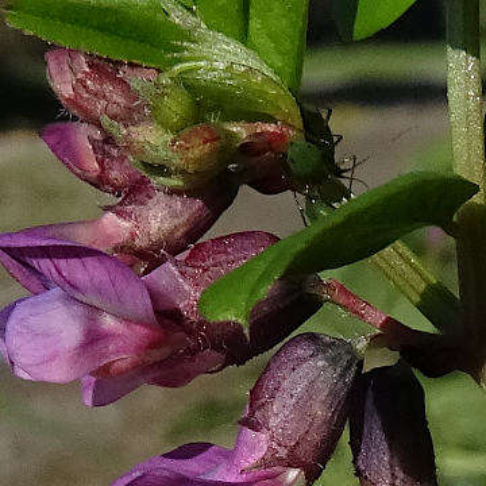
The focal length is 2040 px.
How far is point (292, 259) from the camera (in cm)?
7.2
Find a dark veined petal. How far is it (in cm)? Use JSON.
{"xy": [73, 273], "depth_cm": 8.4}
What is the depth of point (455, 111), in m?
0.087
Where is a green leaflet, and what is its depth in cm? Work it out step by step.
Location: (340, 238)
Opposite edges: (200, 308), (462, 178)
Span in the image = √((462 - 200)² + (308 - 178)²) = 292 px
Physical span ≈ 1.1 cm
Depth = focal length × physical span / span in the image = 2040 × 1.1 / 292 = 7.7 cm
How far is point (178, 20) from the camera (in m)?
0.087
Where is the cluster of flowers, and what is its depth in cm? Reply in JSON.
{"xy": [168, 340], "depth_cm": 8.8}
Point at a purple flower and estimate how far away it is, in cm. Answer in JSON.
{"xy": [128, 313], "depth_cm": 8.6}
